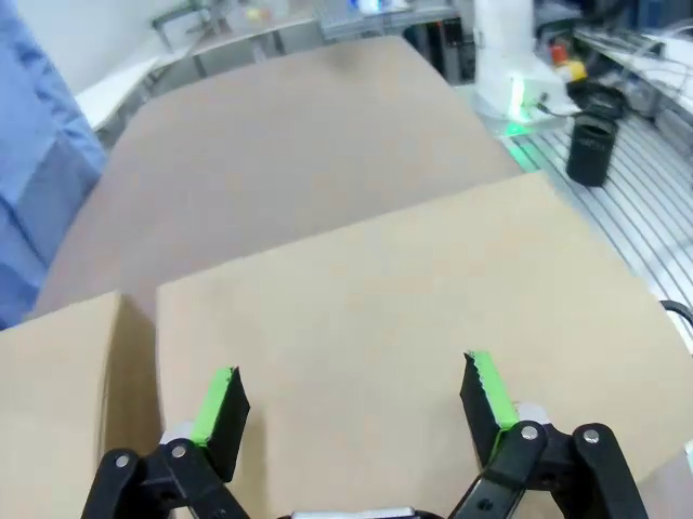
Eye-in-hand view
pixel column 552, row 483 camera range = 0.08 m
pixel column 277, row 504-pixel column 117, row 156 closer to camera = Pixel column 277, row 504
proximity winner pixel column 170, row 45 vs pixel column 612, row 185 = Pixel column 612, row 185
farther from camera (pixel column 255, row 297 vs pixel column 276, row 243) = Pixel column 276, row 243
